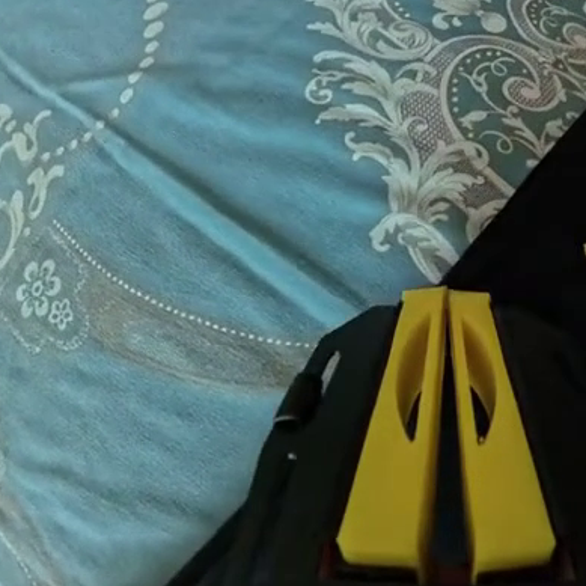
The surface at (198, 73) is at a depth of 34.6 centimeters.
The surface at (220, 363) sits 29.0 centimeters from the camera.
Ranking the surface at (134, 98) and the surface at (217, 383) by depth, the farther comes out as the surface at (134, 98).
